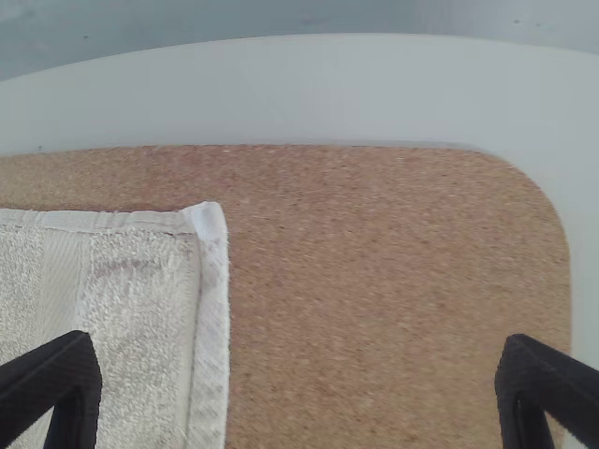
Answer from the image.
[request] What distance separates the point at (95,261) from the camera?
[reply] Looking through the camera, the point at (95,261) is about 7.7 in away.
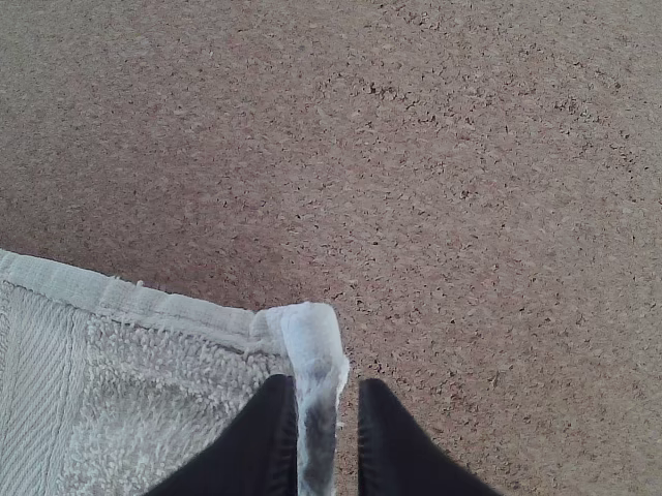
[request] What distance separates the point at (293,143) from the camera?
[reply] Looking through the camera, the point at (293,143) is about 5.6 in away.
